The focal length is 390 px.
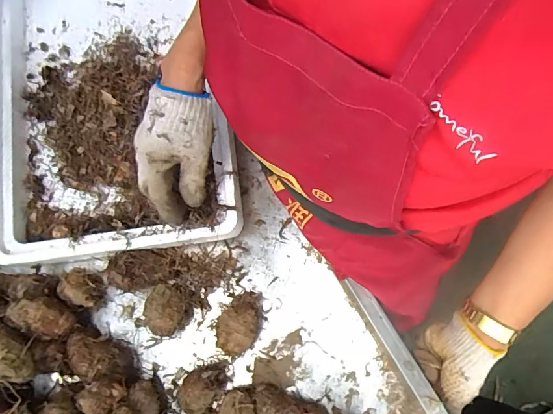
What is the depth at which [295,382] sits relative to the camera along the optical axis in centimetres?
44.3

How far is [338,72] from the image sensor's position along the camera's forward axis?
0.752ft

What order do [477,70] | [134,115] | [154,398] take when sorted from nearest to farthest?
1. [477,70]
2. [154,398]
3. [134,115]

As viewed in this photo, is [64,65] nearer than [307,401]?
No

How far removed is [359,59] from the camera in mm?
215

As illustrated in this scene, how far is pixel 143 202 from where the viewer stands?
0.487 meters

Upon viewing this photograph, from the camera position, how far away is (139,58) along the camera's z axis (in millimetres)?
539

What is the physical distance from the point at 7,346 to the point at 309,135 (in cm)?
37.2

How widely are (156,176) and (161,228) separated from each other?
0.281 ft

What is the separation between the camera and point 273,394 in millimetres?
420

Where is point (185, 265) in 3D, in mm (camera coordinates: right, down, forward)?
(-111, 73, 483)

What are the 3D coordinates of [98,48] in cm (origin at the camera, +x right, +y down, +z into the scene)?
(-23.6, -20.9, 54.8)

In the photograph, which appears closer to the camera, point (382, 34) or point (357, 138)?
point (382, 34)

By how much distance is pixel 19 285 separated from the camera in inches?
18.10

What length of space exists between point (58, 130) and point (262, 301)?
13.39 inches

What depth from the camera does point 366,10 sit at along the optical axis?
20.1 cm

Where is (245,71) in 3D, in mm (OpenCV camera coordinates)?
(-21, -95, 284)

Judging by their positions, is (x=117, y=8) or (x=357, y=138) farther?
(x=117, y=8)

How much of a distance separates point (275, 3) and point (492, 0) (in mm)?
122

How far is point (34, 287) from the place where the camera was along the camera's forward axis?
0.458 meters

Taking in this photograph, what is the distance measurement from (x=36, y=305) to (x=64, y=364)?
72 millimetres

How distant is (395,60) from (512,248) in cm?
27.3

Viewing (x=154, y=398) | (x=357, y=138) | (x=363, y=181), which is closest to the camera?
(x=357, y=138)
